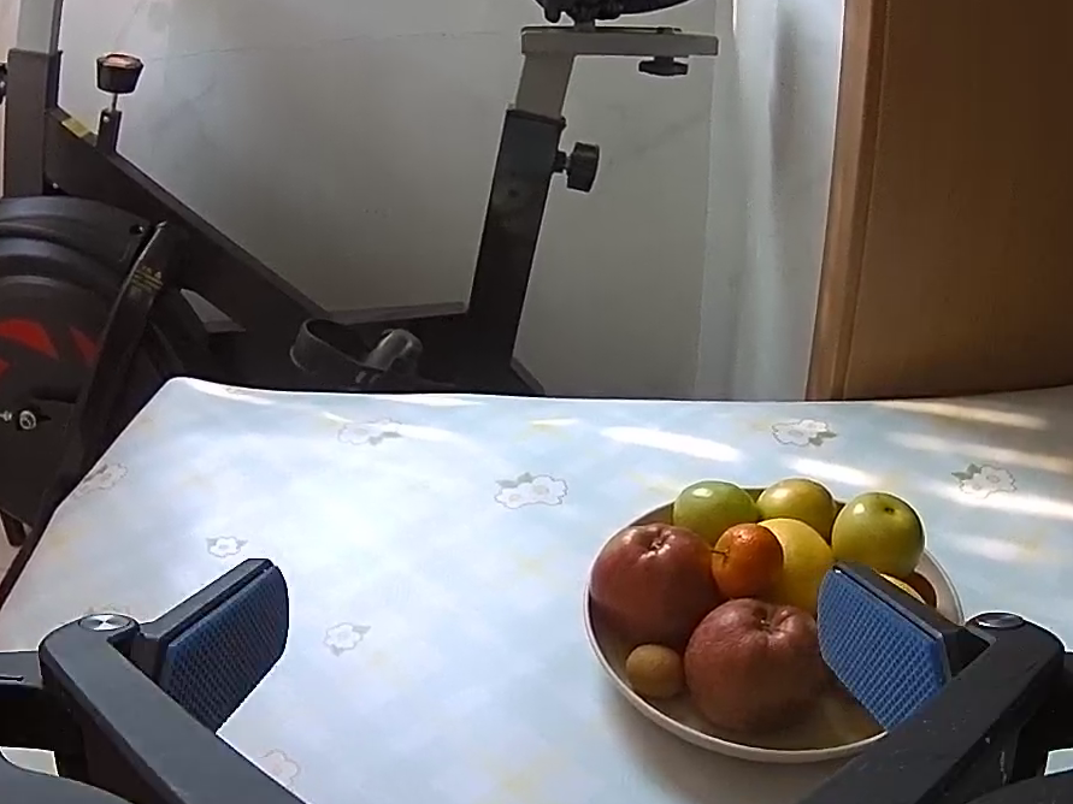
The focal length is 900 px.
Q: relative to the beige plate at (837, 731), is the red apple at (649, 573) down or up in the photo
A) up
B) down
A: A
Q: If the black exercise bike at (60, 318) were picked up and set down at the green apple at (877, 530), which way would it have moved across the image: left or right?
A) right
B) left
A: A
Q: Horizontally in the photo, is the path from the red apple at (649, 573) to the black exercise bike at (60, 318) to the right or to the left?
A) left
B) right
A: A
